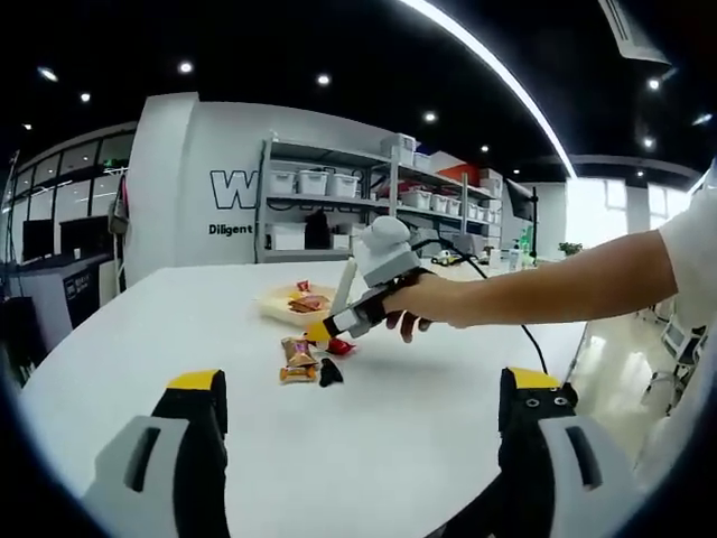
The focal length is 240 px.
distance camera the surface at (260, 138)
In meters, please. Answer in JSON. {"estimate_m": 2.381}
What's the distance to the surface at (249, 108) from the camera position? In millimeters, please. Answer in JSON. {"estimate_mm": 2199}
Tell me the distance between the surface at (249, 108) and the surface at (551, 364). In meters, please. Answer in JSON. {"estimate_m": 3.384}
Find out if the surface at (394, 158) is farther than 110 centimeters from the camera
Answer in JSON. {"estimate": true}
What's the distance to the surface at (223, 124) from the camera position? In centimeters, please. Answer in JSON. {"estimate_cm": 208.0}
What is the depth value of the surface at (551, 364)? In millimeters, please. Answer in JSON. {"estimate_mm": 270}
